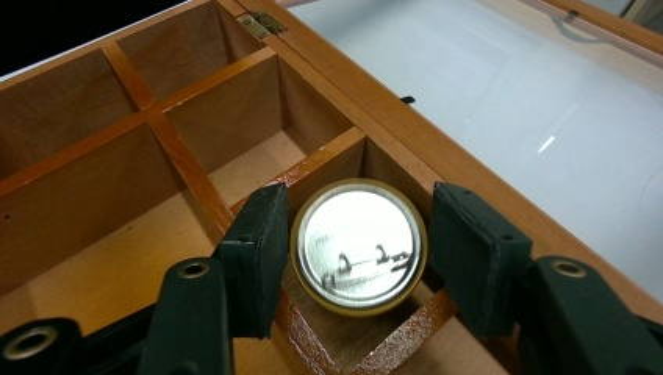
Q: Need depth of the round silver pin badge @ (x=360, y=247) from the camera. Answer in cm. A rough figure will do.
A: Approximately 9 centimetres.
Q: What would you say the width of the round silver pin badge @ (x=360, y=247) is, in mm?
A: Approximately 37 millimetres.
